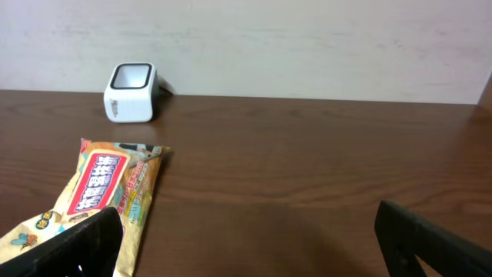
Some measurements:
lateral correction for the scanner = left
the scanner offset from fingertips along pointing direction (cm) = 38
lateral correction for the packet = left
